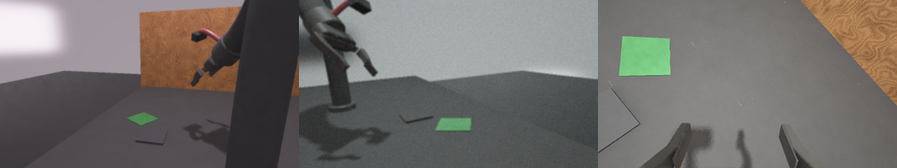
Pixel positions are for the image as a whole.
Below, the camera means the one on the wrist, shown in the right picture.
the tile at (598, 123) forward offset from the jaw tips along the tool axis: 0.082 m
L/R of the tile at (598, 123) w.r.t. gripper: left
